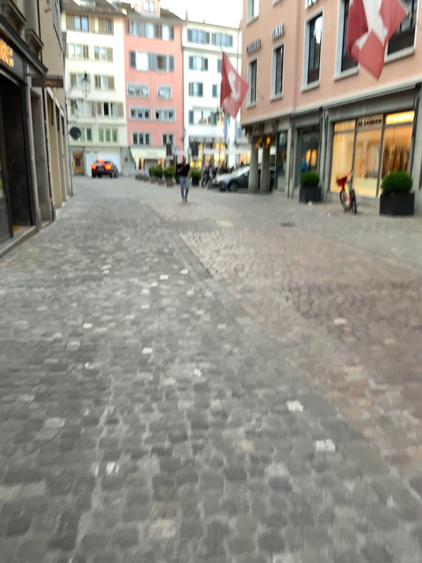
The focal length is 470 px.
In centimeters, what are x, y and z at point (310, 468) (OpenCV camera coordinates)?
(44, 86, 210)

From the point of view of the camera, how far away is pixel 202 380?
293 cm

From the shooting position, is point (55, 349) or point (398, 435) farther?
point (55, 349)

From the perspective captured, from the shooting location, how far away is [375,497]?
1.92 metres

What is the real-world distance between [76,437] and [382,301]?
3318mm

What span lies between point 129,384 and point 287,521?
4.46ft

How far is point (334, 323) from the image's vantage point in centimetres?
402

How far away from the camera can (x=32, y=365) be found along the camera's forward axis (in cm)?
309

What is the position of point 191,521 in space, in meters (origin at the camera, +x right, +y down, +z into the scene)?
(-0.07, 0.91, 1.75)

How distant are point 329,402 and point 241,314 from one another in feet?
5.49

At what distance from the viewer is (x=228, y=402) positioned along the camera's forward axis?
267 centimetres

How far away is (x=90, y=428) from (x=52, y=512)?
1.95 ft

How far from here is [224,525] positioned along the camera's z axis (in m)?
1.73

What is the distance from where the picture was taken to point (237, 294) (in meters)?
4.89

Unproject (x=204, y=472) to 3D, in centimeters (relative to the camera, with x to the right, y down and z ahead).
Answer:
(-2, 85, 203)

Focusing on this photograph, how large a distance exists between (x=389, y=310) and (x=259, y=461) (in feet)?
8.67

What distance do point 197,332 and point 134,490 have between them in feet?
6.37

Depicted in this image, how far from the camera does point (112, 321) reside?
3.99 meters

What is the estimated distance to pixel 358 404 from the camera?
265 centimetres
